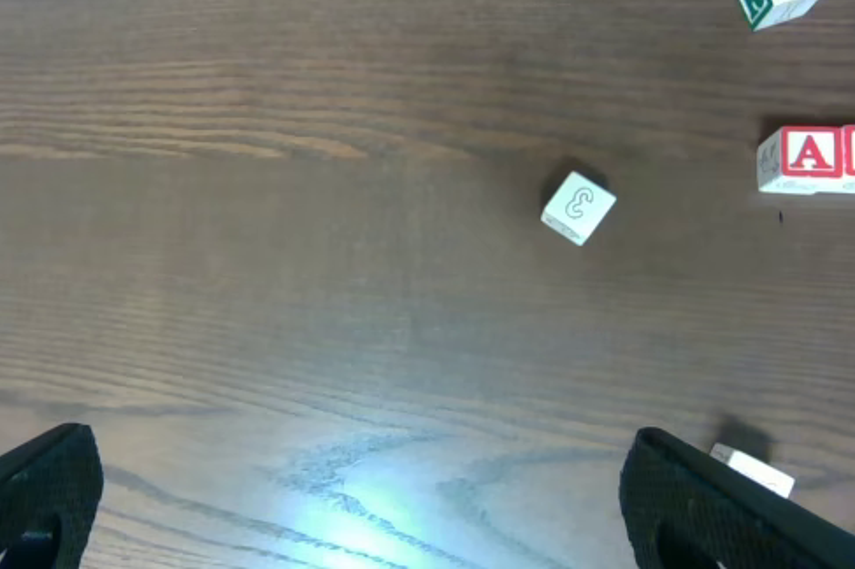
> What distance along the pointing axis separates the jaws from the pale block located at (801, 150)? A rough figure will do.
24 centimetres
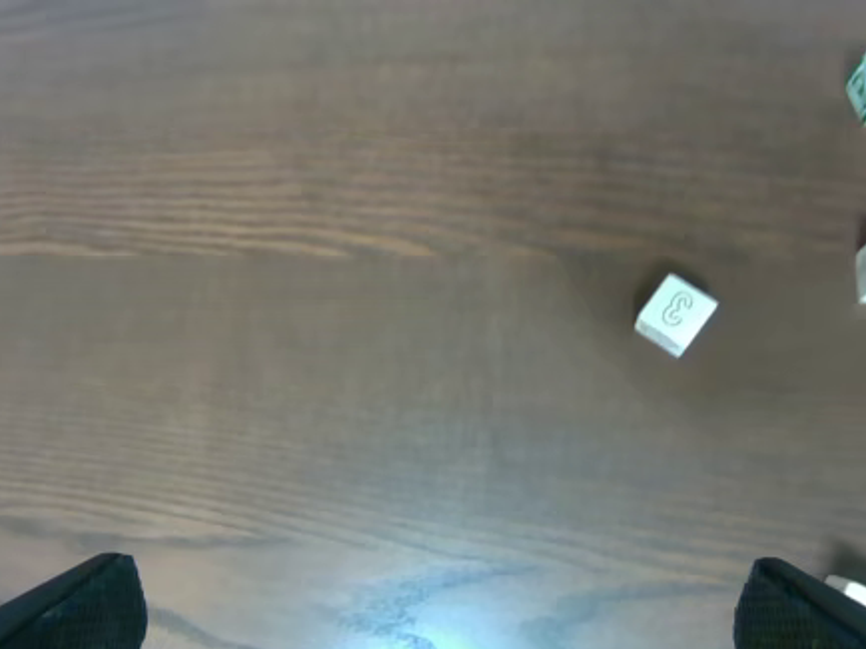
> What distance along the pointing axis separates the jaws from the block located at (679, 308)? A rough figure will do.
25 centimetres
